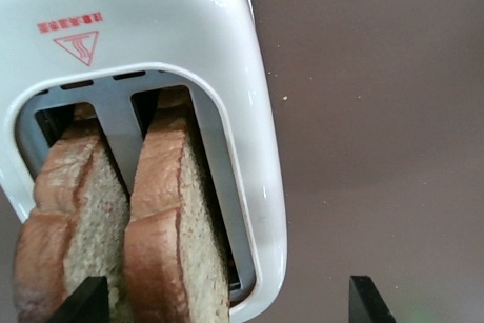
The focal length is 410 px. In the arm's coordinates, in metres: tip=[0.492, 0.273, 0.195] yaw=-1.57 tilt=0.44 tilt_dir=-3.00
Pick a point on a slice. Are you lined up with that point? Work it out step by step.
Slice: at (174, 255)
Where the gripper would land: (229, 212)
Offset right in the picture ≈ -0.018 m
Offset up in the picture ≈ 0.033 m, after correcting for the viewing angle (in raw pixels, the point is below the landing spot)
Picture right, in the arm's axes = (cos(yaw), sin(yaw)) = (cos(-1.57), sin(-1.57)) = (0.001, -1.000)
Picture up, in the arm's axes = (-sin(yaw), cos(yaw)) = (1.000, 0.001)
Move = offset right × picture right + offset up × picture up = -0.018 × (0.001, -1.000) + 0.033 × (1.000, 0.001) = (0.033, 0.018) m
Target = tip + move = (0.492, 0.273) + (0.033, 0.018) = (0.525, 0.291) m
Distance to move = √(0.033² + 0.018²) = 0.038 m
Lined up (within 0.02 m)? 0.038 ≥ 0.02, so no
